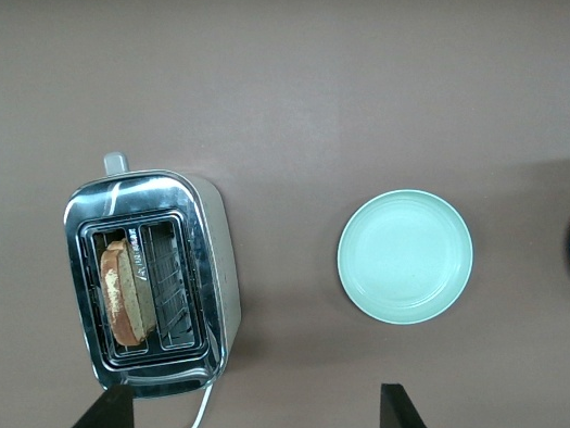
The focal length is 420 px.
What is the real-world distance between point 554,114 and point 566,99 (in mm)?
27

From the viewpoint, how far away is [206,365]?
45.4 cm

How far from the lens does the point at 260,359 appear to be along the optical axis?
0.638 meters

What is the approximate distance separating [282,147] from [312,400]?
391 millimetres

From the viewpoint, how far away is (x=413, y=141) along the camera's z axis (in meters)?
0.622

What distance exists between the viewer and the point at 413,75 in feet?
2.022

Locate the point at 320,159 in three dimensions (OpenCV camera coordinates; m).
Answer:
(0.052, -0.080, 0.622)

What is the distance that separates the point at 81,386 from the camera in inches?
25.12

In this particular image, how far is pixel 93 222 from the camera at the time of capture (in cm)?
44.2

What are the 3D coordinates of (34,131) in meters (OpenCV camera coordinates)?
(-0.368, -0.120, 0.618)

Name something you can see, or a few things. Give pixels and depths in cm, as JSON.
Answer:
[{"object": "toaster", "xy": [150, 281], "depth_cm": 45.5}]

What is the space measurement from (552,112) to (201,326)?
579 millimetres

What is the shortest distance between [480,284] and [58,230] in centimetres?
64.3

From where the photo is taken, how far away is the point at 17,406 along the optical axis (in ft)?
2.097

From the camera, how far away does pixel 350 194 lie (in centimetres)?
62.5
